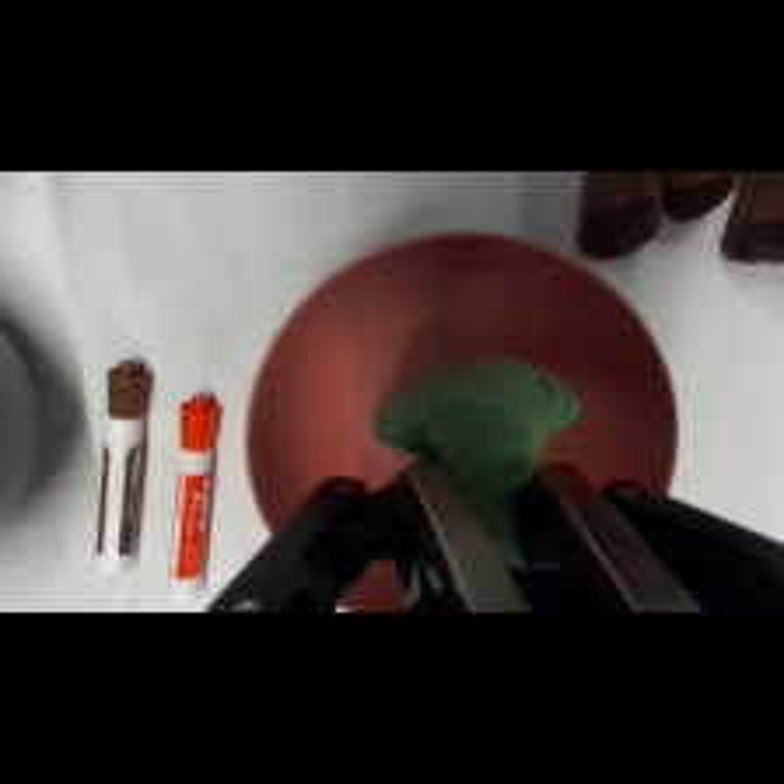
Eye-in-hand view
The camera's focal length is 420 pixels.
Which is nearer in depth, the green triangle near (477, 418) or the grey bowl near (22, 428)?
It's the green triangle.

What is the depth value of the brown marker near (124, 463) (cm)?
It's roughly 23.0 cm from the lens.

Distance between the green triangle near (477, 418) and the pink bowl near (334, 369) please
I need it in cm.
Roughly 10.3 cm in a straight line.

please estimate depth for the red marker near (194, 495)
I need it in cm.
About 23.2 cm.

